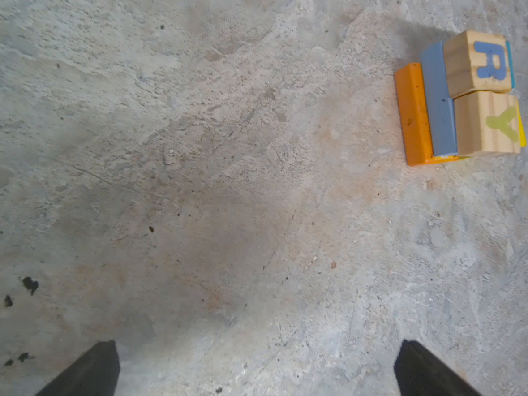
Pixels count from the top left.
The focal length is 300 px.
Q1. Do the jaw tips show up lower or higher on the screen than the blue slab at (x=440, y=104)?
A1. The jaw tips are lower in the camera image.

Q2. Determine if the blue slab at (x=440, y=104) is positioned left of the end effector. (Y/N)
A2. N.

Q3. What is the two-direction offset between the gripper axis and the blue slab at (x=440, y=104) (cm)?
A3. Move the gripper 10.8cm to the right and 4.9cm up.

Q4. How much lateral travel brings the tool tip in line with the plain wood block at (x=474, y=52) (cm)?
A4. 11.5cm to the right.

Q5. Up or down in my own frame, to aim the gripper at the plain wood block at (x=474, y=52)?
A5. It's up.

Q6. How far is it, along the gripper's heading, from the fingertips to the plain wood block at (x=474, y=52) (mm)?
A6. Approx. 107mm.

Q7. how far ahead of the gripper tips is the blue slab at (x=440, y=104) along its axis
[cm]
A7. Still 11.1cm.

